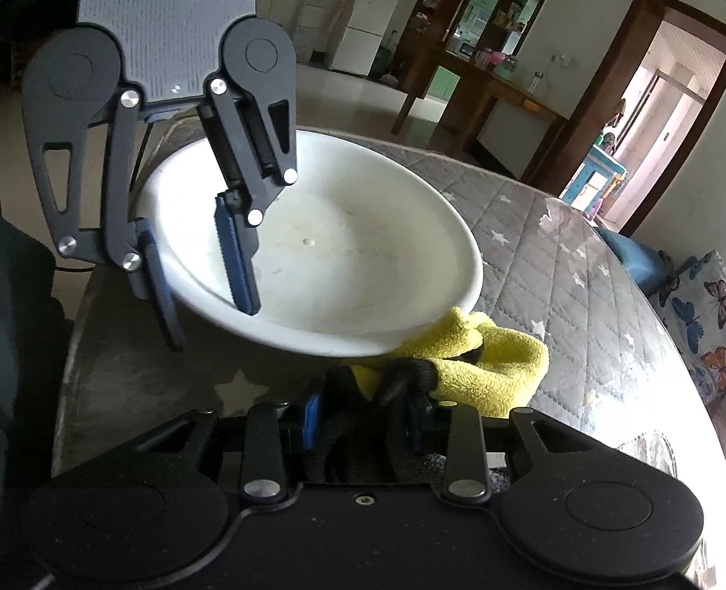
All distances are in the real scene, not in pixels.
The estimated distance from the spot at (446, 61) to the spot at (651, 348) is 8.1 feet.
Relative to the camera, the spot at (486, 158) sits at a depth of 8.6 feet.
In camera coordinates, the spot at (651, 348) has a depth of 1.1 feet.
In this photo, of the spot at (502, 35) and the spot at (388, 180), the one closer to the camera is the spot at (388, 180).
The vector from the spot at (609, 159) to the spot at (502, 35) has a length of 4.9 feet.
